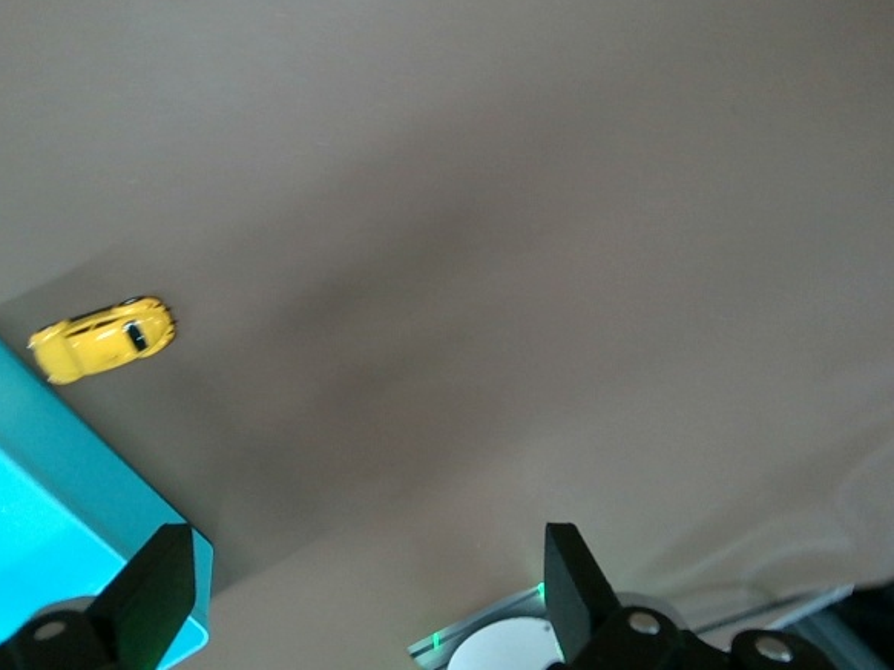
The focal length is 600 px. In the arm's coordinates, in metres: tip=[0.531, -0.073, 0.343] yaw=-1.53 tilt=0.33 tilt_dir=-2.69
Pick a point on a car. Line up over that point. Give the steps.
Car: pixel (105, 338)
Going straight down, the gripper lands at: (335, 227)
Offset right in the picture ≈ -0.184 m
Offset up in the picture ≈ -0.070 m
Picture right, in the arm's axes = (cos(yaw), sin(yaw)) = (cos(-1.53), sin(-1.53)) = (0.041, -0.999)
Picture up, in the arm's axes = (-sin(yaw), cos(yaw)) = (0.999, 0.041)
Move = offset right × picture right + offset up × picture up = -0.184 × (0.041, -0.999) + (-0.070) × (0.999, 0.041) = (-0.077, 0.181) m
Target = tip + move = (0.531, -0.073) + (-0.077, 0.181) = (0.454, 0.108) m
Distance to move = √((-0.077)² + 0.181²) = 0.197 m
Lined up before the move (within 0.02 m)? 0.197 ≥ 0.02, so no
